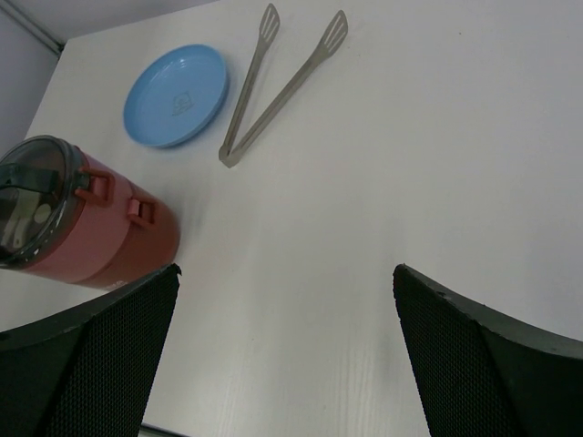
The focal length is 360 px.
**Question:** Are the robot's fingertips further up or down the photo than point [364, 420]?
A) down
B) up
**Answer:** B

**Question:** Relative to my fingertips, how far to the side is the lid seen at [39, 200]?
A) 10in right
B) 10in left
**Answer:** B

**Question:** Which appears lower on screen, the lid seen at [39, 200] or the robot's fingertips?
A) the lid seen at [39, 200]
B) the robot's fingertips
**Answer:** B

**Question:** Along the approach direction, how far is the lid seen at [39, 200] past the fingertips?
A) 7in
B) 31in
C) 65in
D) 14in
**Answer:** A

